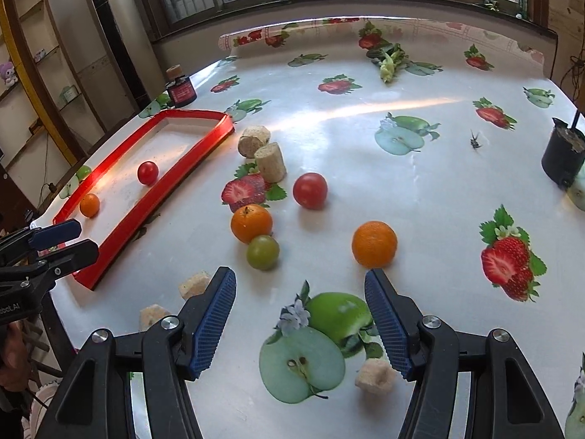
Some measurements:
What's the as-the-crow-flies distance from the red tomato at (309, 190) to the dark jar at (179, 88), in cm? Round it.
43 centimetres
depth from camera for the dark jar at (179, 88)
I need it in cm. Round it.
47 centimetres
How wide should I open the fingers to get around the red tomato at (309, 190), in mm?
31 millimetres
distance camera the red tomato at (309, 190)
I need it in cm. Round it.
22 centimetres
